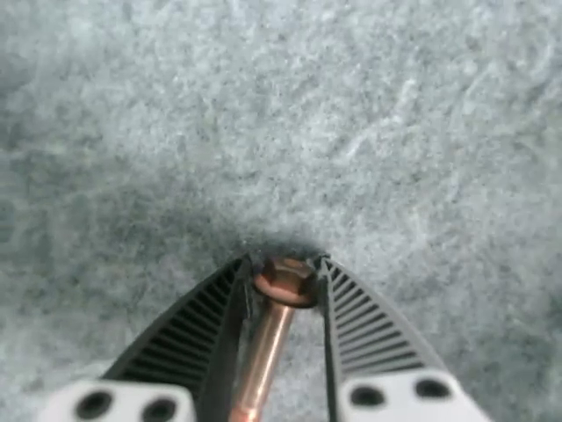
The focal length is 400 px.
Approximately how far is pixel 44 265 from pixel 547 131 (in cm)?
15.8

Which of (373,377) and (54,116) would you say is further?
(54,116)

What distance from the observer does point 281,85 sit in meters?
0.117

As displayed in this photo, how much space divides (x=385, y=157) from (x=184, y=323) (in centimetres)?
7.4

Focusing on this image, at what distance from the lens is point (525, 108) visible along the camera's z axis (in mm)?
119

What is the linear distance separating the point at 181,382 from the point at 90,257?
2.32 inches

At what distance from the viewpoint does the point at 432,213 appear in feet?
0.402

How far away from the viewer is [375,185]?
0.397 ft

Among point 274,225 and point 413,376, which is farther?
point 274,225

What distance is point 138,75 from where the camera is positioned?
11.5 cm

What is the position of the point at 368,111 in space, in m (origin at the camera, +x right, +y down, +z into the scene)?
(0.026, -0.030, 0.119)

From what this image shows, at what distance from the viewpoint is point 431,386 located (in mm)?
75

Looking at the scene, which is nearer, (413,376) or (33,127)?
(413,376)

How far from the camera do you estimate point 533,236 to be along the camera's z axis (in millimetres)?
124

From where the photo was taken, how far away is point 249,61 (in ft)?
0.380

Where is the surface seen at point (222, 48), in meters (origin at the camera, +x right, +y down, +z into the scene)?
(-0.017, -0.047, 0.115)

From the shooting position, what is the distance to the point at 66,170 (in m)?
0.118

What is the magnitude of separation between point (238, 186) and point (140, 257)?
0.122 feet

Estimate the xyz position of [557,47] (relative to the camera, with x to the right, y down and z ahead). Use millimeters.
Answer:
(82, -48, 117)

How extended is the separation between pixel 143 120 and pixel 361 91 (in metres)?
0.065

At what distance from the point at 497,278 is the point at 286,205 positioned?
7.0 cm
